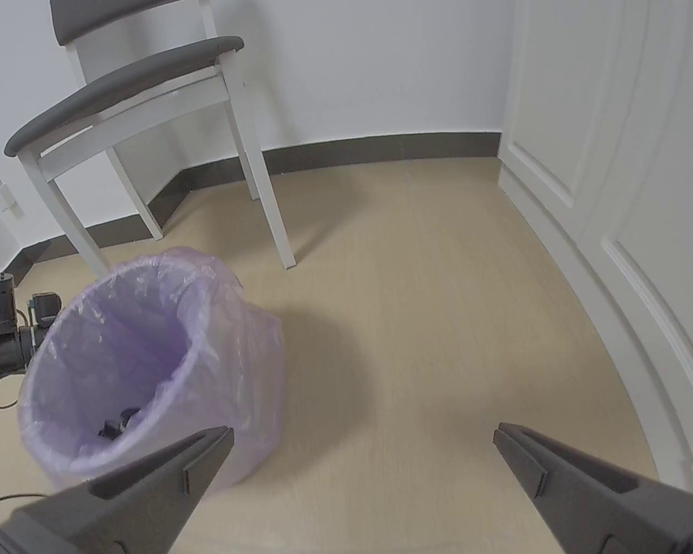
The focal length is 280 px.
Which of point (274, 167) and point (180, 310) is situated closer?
point (180, 310)

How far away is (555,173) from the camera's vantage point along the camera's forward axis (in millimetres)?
466

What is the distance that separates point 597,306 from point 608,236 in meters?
0.127

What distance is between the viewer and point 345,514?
28.1 centimetres

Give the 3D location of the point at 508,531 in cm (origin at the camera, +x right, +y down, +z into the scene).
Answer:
(19.1, 30.3, 23.1)

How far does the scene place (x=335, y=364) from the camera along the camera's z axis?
0.436 m

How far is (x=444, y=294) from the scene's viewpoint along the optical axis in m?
0.505

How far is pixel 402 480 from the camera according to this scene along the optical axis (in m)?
0.301

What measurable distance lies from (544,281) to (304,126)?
2.663 ft

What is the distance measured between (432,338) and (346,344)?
0.462 ft

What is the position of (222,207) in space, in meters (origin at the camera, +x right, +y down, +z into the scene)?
(-0.394, -0.220, 0.855)

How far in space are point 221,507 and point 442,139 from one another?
1080mm

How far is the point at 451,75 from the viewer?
729mm

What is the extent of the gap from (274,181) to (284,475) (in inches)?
34.09

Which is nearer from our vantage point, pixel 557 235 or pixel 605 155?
pixel 605 155

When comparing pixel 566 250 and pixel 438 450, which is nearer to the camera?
pixel 438 450

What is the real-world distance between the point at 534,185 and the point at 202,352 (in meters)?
0.686

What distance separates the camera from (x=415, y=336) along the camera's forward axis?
1.481 feet

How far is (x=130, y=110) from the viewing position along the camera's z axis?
311mm

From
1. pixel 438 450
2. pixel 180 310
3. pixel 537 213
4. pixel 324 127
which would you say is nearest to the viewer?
pixel 180 310

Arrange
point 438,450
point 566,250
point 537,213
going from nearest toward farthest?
point 438,450 → point 566,250 → point 537,213

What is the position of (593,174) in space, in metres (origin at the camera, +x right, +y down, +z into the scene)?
(0.405, -0.175, 0.359)

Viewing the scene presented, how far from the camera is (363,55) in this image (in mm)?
703
